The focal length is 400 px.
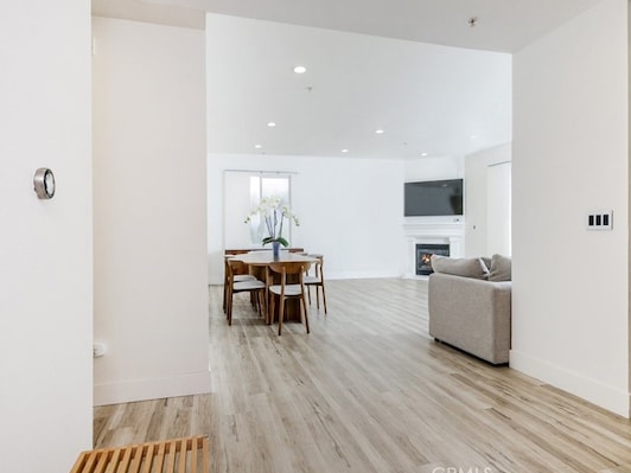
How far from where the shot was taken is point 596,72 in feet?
7.87

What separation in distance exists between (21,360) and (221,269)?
7.11 meters

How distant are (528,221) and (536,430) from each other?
147 cm

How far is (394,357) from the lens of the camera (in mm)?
3312

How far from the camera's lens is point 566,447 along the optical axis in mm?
1945

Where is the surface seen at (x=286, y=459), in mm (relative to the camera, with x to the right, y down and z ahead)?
(-136, 1034, 1848)

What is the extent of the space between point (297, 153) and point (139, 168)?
579 centimetres

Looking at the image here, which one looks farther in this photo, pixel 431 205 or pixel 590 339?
pixel 431 205

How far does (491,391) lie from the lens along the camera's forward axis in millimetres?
2600

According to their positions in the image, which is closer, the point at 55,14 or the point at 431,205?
the point at 55,14

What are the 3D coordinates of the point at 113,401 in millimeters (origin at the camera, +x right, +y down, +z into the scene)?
(-1263, 1028, 2474)

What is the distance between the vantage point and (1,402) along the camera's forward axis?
92 centimetres

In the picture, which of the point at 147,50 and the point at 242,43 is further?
the point at 242,43

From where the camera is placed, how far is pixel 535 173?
286 cm

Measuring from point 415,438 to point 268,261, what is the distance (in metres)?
2.75

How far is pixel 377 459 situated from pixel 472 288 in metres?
1.84

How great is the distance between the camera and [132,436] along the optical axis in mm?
2060

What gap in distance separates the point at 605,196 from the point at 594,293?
0.59 meters

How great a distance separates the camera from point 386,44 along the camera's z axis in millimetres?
3277

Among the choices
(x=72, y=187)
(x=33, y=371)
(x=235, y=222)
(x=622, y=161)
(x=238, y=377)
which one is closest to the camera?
(x=33, y=371)

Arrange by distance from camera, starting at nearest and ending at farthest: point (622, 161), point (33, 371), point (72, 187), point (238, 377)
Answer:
point (33, 371)
point (72, 187)
point (622, 161)
point (238, 377)

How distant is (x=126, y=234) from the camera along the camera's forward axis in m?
2.50

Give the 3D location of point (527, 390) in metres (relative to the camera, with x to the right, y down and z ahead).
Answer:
(1.39, 1.02, 2.63)
